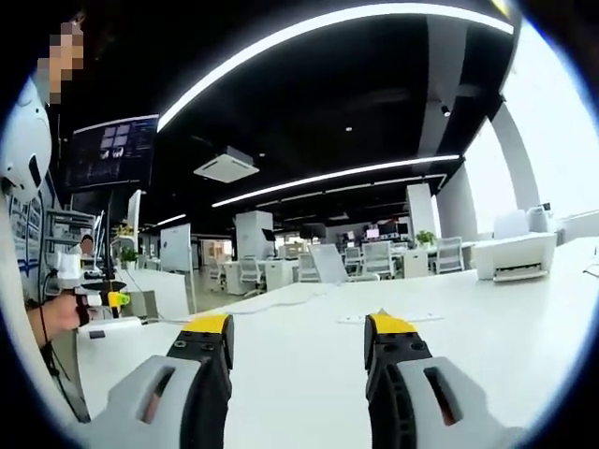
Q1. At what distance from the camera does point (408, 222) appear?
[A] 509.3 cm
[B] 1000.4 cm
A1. A

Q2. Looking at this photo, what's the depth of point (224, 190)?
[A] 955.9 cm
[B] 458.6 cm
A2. B

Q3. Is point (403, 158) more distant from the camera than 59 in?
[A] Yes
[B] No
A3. A

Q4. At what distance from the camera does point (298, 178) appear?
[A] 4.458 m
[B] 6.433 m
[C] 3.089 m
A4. A

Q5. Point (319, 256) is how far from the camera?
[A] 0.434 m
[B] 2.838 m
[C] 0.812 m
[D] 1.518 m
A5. D

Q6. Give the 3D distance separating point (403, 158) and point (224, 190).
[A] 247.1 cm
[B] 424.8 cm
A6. B

